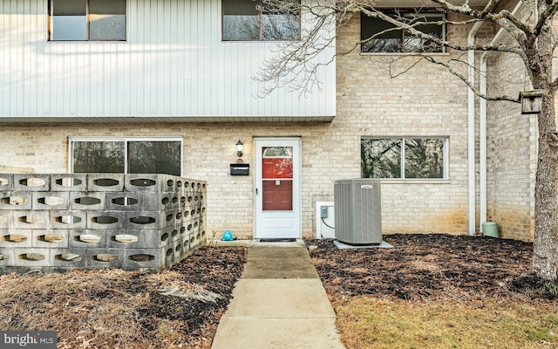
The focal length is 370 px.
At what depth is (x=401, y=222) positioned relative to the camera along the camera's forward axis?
861cm

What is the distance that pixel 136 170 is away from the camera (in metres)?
8.57

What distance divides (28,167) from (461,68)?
10.2m

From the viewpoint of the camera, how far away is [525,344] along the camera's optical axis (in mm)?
2982

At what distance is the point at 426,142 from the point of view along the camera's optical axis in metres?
8.82

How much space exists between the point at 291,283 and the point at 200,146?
4697 mm

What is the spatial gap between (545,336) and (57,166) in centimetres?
914

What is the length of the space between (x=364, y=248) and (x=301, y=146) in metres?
2.84

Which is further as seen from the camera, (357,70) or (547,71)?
(357,70)

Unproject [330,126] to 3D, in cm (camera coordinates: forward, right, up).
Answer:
(859, 118, 110)

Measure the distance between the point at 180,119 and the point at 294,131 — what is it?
2.53m

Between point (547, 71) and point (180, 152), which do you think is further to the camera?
point (180, 152)

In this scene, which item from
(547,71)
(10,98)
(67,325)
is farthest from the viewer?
(10,98)

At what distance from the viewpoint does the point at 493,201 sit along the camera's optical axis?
8555 mm

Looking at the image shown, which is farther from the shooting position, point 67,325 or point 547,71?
point 547,71

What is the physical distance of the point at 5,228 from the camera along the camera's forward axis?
4.76 metres

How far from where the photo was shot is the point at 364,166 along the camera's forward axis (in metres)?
8.77

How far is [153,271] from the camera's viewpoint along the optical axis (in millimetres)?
4645

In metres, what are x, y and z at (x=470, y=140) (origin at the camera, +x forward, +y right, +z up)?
(8.61, 4.43, 0.78)

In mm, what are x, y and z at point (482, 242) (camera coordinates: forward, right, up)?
(7645, 4183, -1388)

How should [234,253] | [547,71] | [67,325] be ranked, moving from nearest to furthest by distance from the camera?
[67,325], [547,71], [234,253]

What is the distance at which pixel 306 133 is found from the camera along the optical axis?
28.1ft

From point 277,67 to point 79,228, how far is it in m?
3.99
